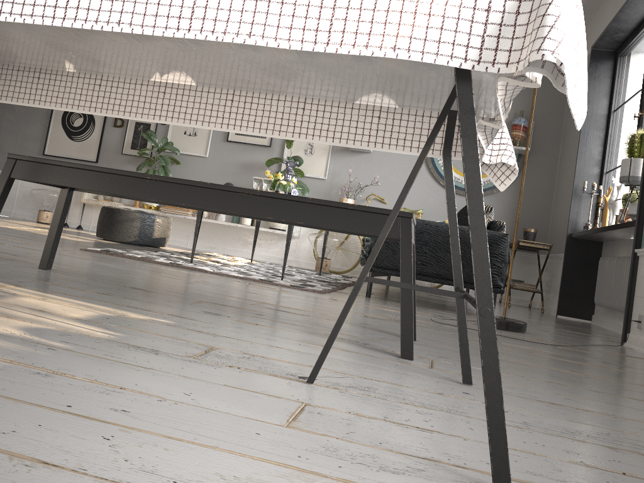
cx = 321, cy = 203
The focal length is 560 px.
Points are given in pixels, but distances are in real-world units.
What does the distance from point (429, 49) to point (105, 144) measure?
715cm

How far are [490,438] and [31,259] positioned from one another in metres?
2.62

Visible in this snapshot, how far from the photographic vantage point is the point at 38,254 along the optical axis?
3.09m

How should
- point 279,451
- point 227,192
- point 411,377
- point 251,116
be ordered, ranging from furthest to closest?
1. point 227,192
2. point 251,116
3. point 411,377
4. point 279,451

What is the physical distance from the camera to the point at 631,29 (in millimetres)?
4843

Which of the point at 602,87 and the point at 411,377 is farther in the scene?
the point at 602,87

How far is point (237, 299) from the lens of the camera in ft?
8.38

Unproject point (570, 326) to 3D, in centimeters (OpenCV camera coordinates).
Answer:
(188, 93, 422)

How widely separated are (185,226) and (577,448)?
6309 mm

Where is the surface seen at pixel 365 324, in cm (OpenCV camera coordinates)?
(18, 52, 238)

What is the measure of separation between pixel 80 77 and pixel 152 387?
1242mm

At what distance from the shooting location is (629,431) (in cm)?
128

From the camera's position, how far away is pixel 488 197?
6.34 metres

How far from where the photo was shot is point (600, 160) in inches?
206

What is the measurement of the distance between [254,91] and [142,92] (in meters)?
0.39

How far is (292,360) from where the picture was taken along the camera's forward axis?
4.74 feet

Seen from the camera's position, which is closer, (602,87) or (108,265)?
(108,265)

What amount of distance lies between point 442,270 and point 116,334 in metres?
2.65

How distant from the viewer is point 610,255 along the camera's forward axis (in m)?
4.88

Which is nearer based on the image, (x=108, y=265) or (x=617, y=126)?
(x=108, y=265)

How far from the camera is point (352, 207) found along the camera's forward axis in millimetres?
1837

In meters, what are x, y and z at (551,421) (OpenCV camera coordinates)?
(0.51, 0.49, 1.25)

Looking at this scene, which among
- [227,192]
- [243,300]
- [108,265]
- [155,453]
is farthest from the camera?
[108,265]
